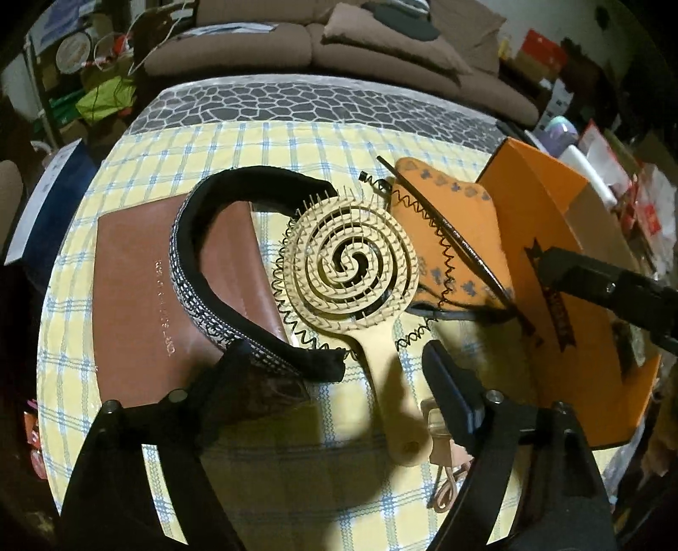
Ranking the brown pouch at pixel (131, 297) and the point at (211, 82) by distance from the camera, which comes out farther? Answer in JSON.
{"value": "point at (211, 82)"}
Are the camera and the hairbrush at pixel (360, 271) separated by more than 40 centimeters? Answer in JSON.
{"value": false}
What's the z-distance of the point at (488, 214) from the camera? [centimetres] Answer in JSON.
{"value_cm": 20.7}
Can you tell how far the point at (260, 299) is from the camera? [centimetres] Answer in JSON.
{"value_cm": 16.0}
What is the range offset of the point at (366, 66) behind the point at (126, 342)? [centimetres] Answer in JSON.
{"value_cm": 56.1}
